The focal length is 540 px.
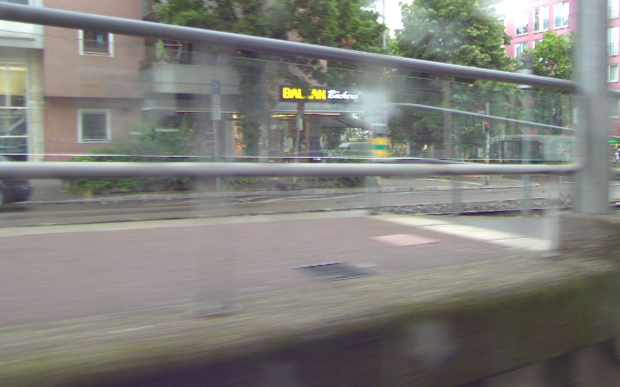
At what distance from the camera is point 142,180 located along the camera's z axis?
16.2 meters

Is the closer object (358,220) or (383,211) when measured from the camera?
(358,220)

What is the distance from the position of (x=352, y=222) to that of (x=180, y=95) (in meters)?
17.0

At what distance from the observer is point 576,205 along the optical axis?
2.98 meters

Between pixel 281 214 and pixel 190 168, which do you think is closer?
pixel 190 168

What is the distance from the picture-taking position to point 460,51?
28793 millimetres

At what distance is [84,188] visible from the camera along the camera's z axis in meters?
15.2

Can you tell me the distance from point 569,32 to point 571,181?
2.54ft

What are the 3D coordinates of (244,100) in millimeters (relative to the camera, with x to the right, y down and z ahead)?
(-2300, -3138, 18394)

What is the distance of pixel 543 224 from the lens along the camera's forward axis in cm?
282

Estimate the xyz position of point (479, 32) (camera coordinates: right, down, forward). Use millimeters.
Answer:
(9552, -8756, 30389)

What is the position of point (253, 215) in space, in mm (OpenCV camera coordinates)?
(-429, 157, 4032)

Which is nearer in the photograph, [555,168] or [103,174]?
[555,168]

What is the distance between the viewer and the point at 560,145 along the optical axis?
115 inches

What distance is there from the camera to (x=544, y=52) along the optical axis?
534 centimetres

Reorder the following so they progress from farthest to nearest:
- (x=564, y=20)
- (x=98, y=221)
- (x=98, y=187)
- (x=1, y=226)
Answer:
(x=98, y=187) > (x=98, y=221) > (x=1, y=226) > (x=564, y=20)

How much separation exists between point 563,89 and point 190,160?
2.13 meters

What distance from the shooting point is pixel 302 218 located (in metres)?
3.98

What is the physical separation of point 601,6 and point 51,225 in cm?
867

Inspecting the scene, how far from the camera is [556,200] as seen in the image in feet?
9.33

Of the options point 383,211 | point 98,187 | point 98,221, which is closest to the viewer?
point 383,211

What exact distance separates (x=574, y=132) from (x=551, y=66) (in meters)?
2.81

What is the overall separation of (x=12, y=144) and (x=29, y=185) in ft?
40.7
